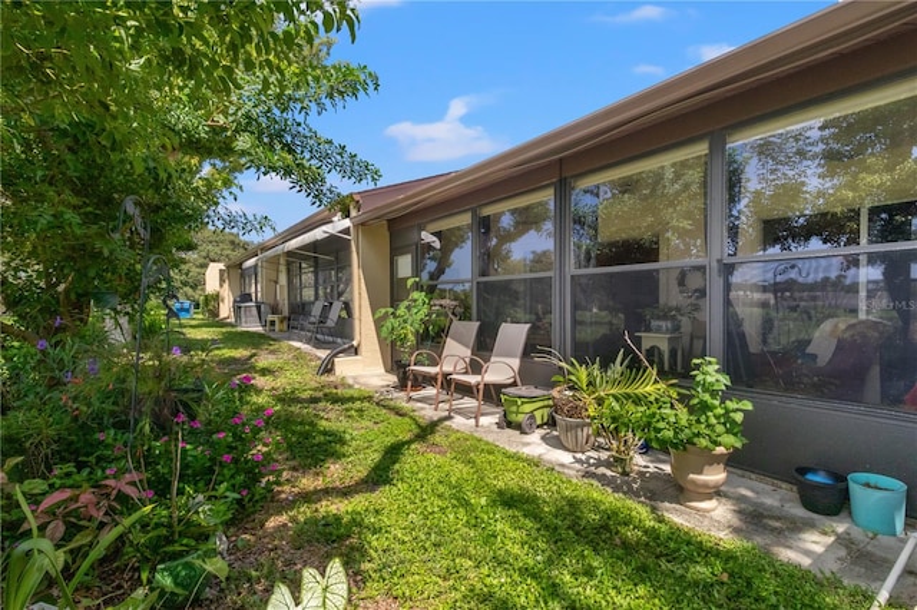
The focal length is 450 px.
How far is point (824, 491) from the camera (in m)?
2.533
